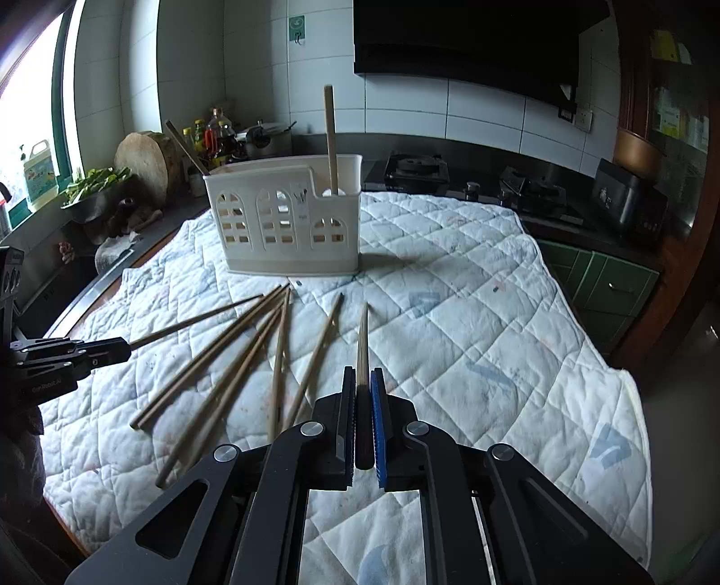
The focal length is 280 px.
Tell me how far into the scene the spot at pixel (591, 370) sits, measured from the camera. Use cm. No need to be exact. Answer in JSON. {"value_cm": 21}
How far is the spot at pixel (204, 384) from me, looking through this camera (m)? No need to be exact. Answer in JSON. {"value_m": 0.22}
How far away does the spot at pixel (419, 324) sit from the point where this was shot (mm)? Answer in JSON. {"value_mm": 285}
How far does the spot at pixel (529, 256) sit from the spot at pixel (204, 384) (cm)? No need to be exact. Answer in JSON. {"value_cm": 49}
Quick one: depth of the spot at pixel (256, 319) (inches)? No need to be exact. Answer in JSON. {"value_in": 11}
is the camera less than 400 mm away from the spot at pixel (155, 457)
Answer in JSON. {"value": true}
